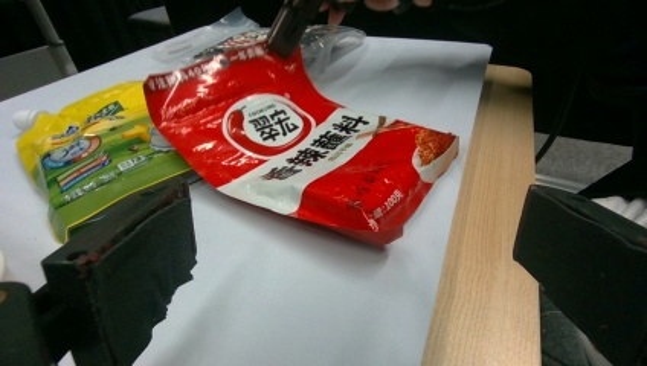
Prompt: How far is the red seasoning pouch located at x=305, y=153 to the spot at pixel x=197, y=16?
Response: 124.5 centimeters

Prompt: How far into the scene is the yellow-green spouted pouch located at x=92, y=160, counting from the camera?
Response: 23.2 centimeters

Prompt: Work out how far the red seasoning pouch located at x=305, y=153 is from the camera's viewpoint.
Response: 25.0 centimeters

